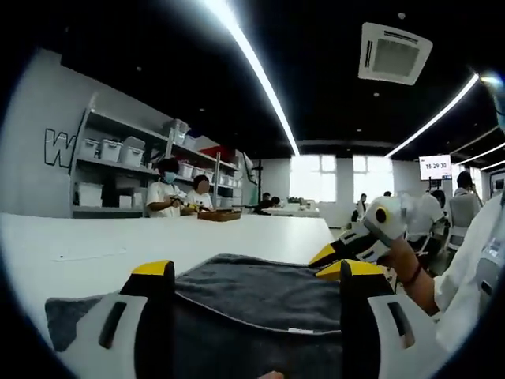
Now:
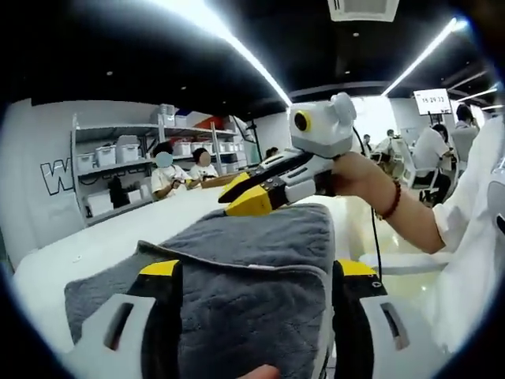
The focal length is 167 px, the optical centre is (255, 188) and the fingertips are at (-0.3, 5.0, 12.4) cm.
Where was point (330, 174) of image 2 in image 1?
[385, 256]
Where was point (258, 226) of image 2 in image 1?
[278, 283]
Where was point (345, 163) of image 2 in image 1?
[394, 247]
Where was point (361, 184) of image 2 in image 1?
[398, 260]
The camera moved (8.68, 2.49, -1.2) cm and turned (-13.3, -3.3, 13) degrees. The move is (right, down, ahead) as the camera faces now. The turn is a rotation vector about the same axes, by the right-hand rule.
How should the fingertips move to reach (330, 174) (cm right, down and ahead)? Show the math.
Same point in image 1: (385, 256)
Lens distortion: too large to triangulate
Estimated depth ≈ 18.6 cm
Right of the camera ≈ 8.9 cm
Down from the camera ≈ -1.7 cm
Offset = (right, down, depth) - fingertips = (8.9, -1.7, 18.6) - (-0.3, 5.0, 12.4) = (9.2, -6.7, 6.2) cm
Would closing now pinch that exact spot? no
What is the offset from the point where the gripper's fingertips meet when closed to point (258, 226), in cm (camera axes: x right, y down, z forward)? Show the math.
Same point in image 1: (278, 283)
Lens distortion: too large to triangulate
Estimated depth ≈ 33.4 cm
Right of the camera = (x - centre x) × depth / focal length = (258 - 255) × 33.4 / 167 = 0.6 cm
Down from the camera = (y - centre y) × depth / focal length = (226 - 188) × 33.4 / 167 = 7.6 cm
Offset = (right, down, depth) - fingertips = (0.6, 7.6, 33.4) - (-0.3, 5.0, 12.4) = (0.9, 2.6, 21.0) cm
Would closing now pinch that exact spot? no
